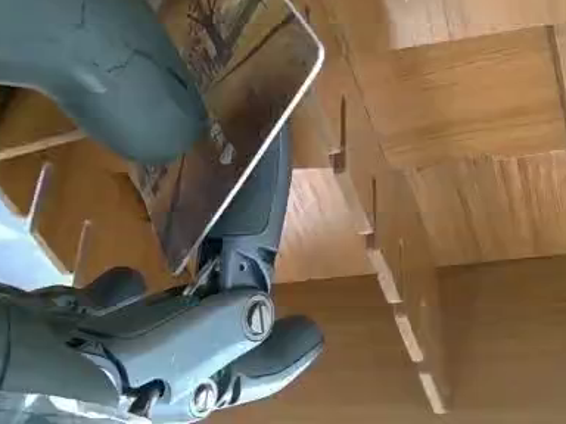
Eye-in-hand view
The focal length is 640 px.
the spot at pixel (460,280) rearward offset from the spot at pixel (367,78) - 6.5 centimetres.
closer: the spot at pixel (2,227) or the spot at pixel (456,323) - The spot at pixel (456,323).
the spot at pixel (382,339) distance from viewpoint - 23.8 centimetres.
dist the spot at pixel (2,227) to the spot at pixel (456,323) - 226.8 centimetres.
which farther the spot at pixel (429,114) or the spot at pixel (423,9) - The spot at pixel (429,114).
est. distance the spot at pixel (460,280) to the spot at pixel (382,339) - 3.5 centimetres.
